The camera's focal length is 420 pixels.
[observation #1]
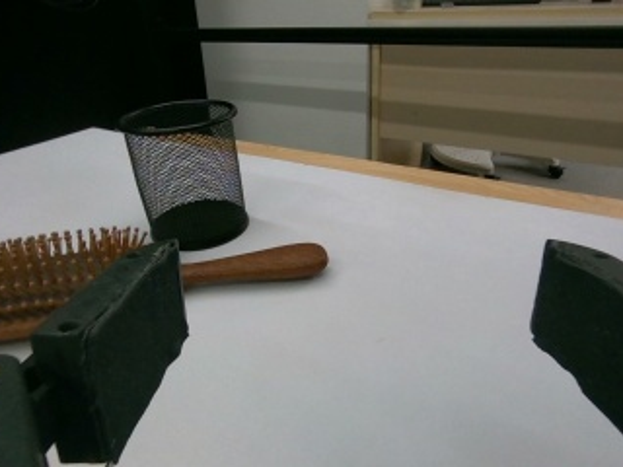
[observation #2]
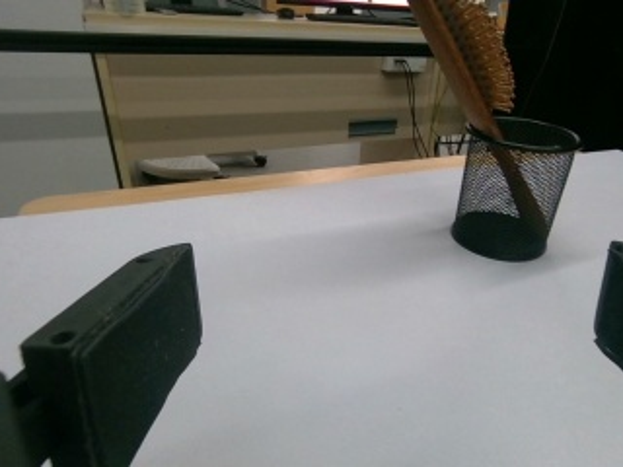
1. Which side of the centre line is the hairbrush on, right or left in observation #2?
right
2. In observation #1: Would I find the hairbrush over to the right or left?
left
